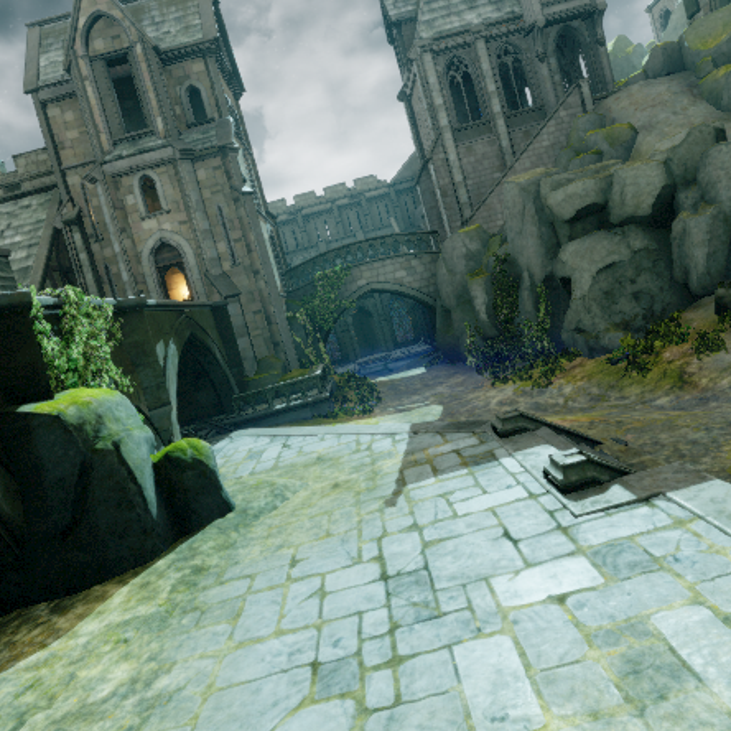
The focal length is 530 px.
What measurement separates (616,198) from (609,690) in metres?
18.7

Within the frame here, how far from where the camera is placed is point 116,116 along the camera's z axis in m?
24.7

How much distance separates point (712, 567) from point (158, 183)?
25.9 m

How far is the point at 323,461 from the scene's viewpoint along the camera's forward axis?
1216 centimetres

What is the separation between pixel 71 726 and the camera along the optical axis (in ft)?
17.9

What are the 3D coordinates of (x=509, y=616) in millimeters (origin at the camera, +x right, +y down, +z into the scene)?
(1370, 2357, 5210)

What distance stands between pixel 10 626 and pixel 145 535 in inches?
81.5

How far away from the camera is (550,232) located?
22.2m

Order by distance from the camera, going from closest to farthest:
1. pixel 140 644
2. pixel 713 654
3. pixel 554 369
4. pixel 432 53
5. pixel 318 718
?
pixel 713 654
pixel 318 718
pixel 140 644
pixel 554 369
pixel 432 53

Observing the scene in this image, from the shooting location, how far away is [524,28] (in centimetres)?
3039

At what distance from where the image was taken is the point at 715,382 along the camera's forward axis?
46.8ft

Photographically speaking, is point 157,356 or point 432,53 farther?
point 432,53

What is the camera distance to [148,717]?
5258 mm

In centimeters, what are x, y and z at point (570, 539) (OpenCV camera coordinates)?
(236, 197, 624)

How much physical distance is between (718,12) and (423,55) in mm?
15056

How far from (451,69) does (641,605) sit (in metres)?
33.2

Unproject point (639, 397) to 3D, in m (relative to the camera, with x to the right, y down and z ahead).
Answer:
(8.00, 0.87, 15.46)

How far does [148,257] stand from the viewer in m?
25.0

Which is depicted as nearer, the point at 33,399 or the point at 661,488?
the point at 661,488

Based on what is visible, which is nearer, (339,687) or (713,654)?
(713,654)

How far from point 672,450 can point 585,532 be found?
480 centimetres

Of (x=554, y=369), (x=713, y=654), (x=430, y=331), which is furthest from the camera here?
(x=430, y=331)

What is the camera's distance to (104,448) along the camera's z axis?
8.91 meters
